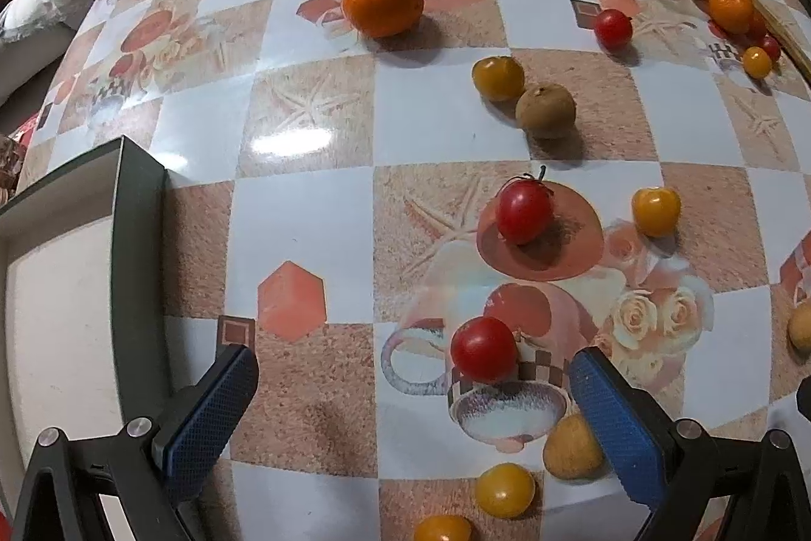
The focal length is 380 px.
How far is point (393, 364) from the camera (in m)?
0.135
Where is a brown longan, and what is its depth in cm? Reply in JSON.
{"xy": [571, 445], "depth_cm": 10.6}
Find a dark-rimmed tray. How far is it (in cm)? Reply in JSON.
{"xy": [131, 249], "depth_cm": 12.8}
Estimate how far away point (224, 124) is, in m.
0.166
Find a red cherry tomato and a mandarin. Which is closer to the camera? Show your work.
Red cherry tomato: pixel (483, 348), depth: about 11.6 cm
Mandarin: pixel (383, 2), depth: about 14.4 cm
Comparison: 11.6 < 14.4
Closer to the camera: red cherry tomato
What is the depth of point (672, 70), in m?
0.156
